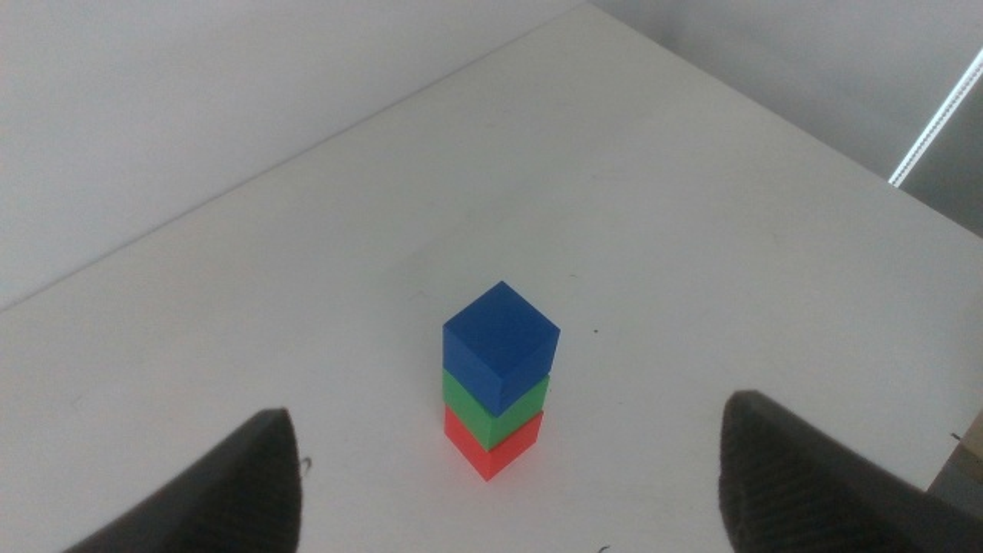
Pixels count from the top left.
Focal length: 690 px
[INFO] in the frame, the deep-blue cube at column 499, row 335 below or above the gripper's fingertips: above
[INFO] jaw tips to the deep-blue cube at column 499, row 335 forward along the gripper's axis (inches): 9.8
